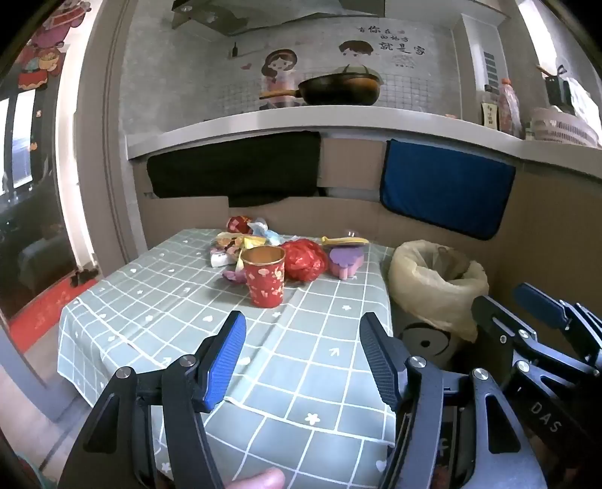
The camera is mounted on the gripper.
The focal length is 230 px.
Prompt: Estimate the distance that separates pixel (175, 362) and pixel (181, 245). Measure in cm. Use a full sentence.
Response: The segment joining pixel (175, 362) and pixel (181, 245) has a length of 58.8 centimetres.

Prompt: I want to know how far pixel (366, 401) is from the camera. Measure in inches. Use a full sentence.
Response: Pixel (366, 401) appears at a camera distance of 7.8 inches.

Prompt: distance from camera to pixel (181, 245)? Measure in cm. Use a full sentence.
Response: Pixel (181, 245) is at a depth of 57.8 centimetres.

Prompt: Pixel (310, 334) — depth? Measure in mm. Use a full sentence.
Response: From the viewpoint of this photo, pixel (310, 334) is 296 millimetres away.

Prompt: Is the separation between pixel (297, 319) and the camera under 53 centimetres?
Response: yep

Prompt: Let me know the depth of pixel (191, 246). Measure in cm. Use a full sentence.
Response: The camera is separated from pixel (191, 246) by 57.3 centimetres.

